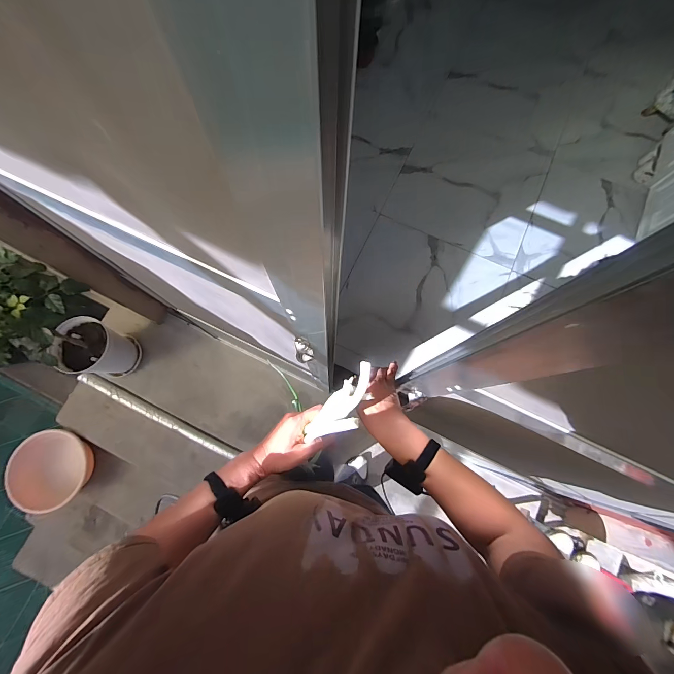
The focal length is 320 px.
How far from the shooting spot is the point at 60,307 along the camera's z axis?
3.270 ft

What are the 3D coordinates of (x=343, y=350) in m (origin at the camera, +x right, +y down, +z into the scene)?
(0.036, 0.071, 1.708)

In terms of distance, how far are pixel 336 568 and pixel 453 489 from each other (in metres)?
0.278

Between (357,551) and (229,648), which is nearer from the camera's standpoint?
(229,648)

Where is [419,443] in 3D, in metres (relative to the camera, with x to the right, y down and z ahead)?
(0.139, 0.180, 0.549)

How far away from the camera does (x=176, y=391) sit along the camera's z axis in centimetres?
169.5

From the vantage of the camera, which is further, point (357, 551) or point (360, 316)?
point (360, 316)

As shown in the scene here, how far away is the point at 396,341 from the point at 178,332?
3.824ft

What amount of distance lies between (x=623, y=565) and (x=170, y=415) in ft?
7.860

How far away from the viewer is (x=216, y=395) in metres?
1.712

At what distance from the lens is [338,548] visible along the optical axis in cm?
31.2

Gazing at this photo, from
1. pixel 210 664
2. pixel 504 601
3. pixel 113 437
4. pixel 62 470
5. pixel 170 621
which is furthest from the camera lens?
pixel 113 437

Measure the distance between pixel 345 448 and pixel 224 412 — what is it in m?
0.660

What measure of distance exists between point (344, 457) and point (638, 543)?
112.2 cm

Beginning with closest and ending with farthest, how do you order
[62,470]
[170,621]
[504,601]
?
1. [170,621]
2. [504,601]
3. [62,470]

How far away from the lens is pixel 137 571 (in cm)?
31.9

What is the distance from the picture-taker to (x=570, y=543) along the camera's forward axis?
3.987 feet

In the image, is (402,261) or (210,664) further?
(402,261)

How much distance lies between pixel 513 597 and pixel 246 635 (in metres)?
0.233

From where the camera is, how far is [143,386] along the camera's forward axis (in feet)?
5.473

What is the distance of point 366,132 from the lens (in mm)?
2073

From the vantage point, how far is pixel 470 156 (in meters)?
2.112

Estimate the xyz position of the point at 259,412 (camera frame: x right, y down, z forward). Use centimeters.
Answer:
(-40.9, 39.8, 171.7)
